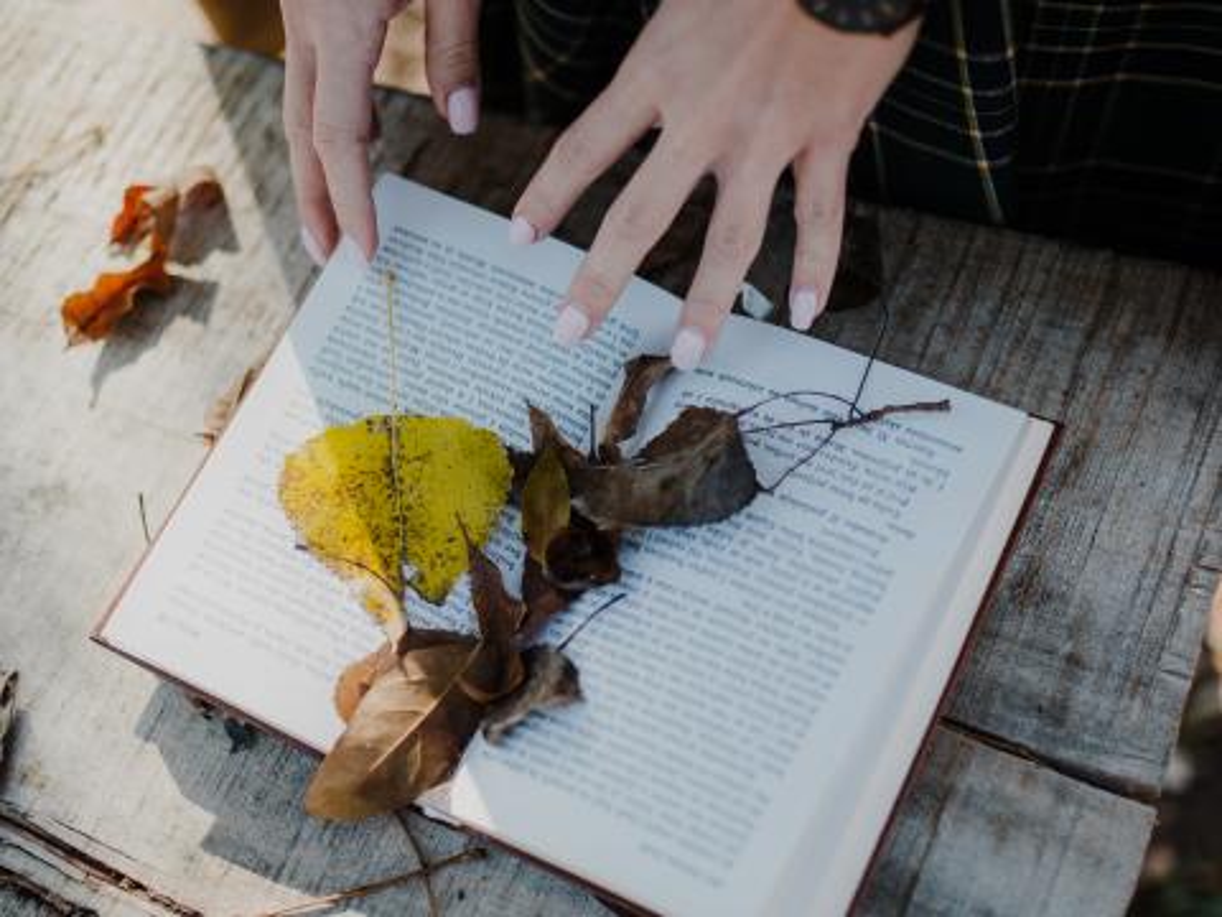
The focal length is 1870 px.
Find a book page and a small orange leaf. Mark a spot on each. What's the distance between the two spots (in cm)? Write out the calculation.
Book page: at (324, 380), depth ≈ 67.2 cm
Small orange leaf: at (113, 299), depth ≈ 73.3 cm
Difference in the image plane ≈ 9.8 cm
Depth difference = 73.3 - 67.2 = 6.1 cm
Straight-line distance = √(difference in the image plane² + depth difference²) = √(9.8² + 6.1²) = 11.5 cm
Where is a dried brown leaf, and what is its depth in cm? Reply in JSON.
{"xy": [403, 732], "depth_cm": 61.2}
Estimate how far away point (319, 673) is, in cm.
63.4
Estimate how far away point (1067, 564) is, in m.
0.665
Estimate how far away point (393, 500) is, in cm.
65.3
